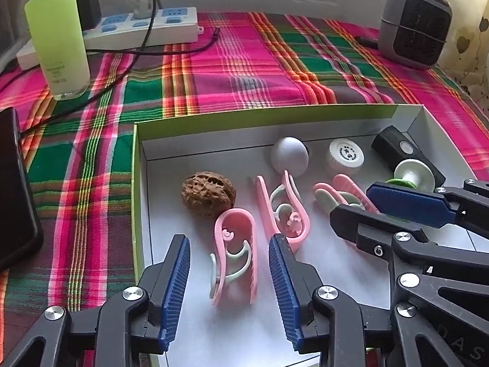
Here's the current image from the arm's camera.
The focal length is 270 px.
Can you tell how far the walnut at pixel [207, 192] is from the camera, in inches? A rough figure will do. 5
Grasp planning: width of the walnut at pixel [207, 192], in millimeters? 28
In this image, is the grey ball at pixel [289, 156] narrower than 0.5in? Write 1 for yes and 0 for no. 0
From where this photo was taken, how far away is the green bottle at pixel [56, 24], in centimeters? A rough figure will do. 17
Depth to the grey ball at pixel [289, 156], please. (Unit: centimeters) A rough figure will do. 16
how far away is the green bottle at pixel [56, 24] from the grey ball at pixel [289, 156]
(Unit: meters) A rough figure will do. 0.22
